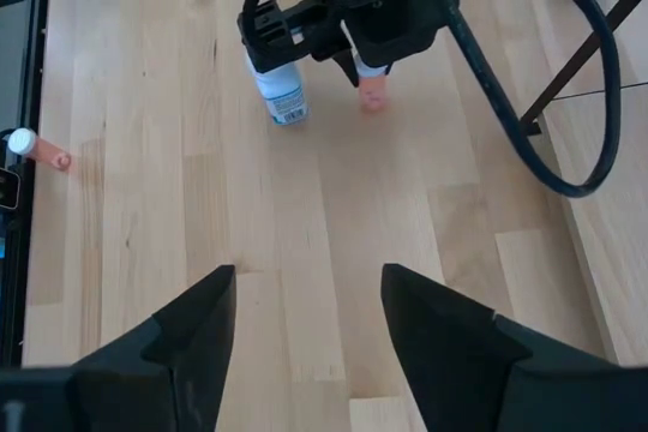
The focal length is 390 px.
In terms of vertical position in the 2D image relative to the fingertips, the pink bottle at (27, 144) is further up.
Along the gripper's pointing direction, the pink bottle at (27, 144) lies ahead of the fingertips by 12 inches.
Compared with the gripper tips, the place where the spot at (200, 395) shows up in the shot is lower.
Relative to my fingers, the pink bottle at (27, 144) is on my left.
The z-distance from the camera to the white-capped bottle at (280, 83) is 13 inches.
